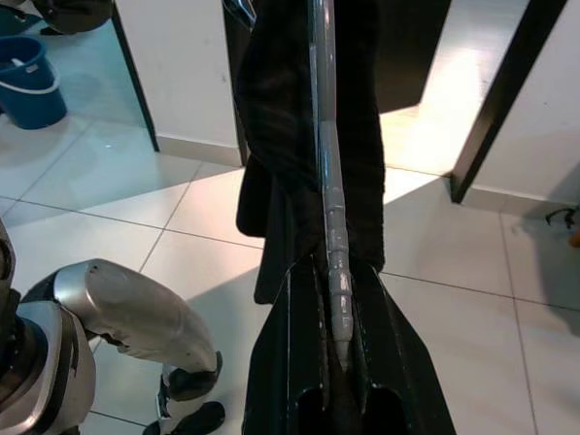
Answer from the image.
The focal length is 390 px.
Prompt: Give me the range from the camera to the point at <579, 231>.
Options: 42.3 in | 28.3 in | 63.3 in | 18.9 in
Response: 42.3 in

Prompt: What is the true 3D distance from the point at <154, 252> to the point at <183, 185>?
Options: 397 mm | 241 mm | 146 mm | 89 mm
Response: 241 mm

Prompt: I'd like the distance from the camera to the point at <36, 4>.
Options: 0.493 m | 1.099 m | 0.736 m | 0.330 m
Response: 0.330 m

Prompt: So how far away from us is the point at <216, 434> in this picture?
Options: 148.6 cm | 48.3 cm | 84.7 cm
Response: 84.7 cm

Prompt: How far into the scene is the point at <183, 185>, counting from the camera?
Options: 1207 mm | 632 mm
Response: 1207 mm

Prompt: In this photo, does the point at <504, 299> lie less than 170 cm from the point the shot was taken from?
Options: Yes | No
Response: Yes

